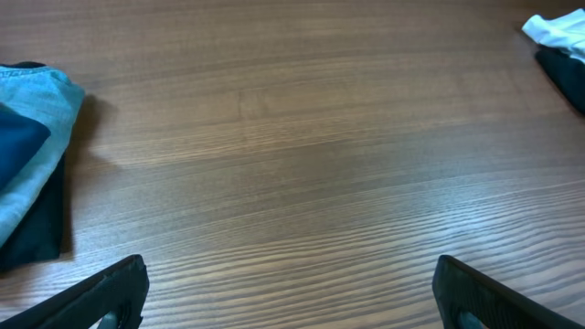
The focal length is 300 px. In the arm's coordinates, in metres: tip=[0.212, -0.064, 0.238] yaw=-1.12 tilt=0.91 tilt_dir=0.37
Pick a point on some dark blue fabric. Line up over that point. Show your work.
Dark blue fabric: at (31, 246)
Spot straight below the gripper: (265, 297)
Gap right in the image ≈ -0.238 m
Gap up in the image ≈ 0.041 m
Image right, in the arm's axes = (cos(yaw), sin(yaw)) = (cos(-1.12), sin(-1.12)) = (0.436, -0.900)
Image up, in the arm's axes = (-sin(yaw), cos(yaw)) = (0.900, 0.436)
Move = gap right × image right + gap up × image up = -0.238 × (0.436, -0.900) + 0.041 × (0.900, 0.436) = (-0.067, 0.232) m
New position = tip + move = (0.212, -0.064) + (-0.067, 0.232) = (0.145, 0.168) m
Distance to move = √((-0.067)² + 0.232²) = 0.241 m
Lined up to begin with (within 0.02 m)? 0.241 ≥ 0.02, so no
